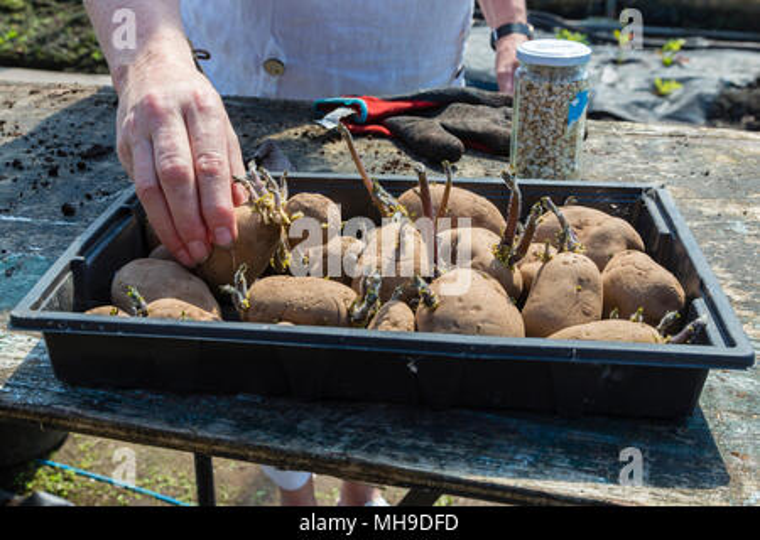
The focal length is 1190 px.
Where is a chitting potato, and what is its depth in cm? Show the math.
Location: (387, 238)
Edge pixels: (342, 124), (401, 286)
Apparent size = sqrt((401 - 342)^2 + (286 - 124)^2) = 172 px
True size ≈ 12.0 cm
Depth = focal length * true size / apparent size = 1190 * 12.0 / 172 = 83.0 cm
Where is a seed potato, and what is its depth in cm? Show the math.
Location: (591, 233)
Edge pixels: (539, 223), (642, 243)
Apparent size = sqrt((642 - 539)^2 + (243 - 223)^2) = 105 px
True size ≈ 7.7 cm
Depth = focal length * true size / apparent size = 1190 * 7.7 / 105 = 87.3 cm
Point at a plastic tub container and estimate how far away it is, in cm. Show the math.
Location: (549, 108)
Edge pixels: (544, 178), (556, 39)
Apparent size = sqrt((556 - 544)^2 + (178 - 39)^2) = 140 px
True size ≈ 12.0 cm
Depth = focal length * true size / apparent size = 1190 * 12.0 / 140 = 102.0 cm
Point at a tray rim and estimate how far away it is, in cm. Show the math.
Location: (404, 340)
Edge pixels: (19, 304), (733, 314)
Apparent size = sqrt((733 - 19)^2 + (314 - 304)^2) = 714 px
True size ≈ 44.5 cm
Depth = focal length * true size / apparent size = 1190 * 44.5 / 714 = 74.2 cm
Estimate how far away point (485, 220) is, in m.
0.90
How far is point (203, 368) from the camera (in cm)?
78.1
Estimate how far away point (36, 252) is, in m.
0.98
